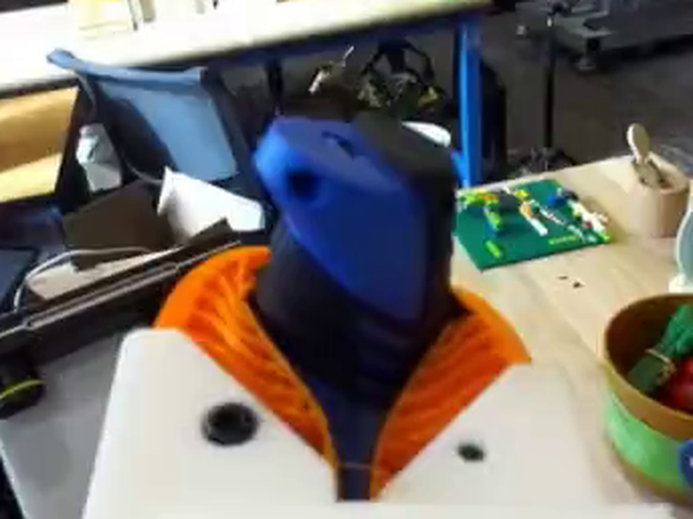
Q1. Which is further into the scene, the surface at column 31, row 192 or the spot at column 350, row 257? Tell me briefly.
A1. The surface at column 31, row 192, I'd say.

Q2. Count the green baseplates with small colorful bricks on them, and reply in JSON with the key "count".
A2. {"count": 1}

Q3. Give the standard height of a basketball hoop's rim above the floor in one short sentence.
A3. A standard basketball rim is 10 feet (about 3.05 m) above the floor.

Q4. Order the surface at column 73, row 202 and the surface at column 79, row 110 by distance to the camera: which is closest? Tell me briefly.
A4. The surface at column 73, row 202 is nearer the lens.

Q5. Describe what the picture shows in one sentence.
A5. A blurry blue and black gripper with orange and white parts fills the foreground, with a cluttered workspace of tables, a chair and assorted items behind it.

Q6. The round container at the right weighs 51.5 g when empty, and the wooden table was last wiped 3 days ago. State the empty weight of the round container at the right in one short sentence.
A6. The round container weighs 51.5 g when empty.

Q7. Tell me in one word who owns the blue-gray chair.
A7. Unknown

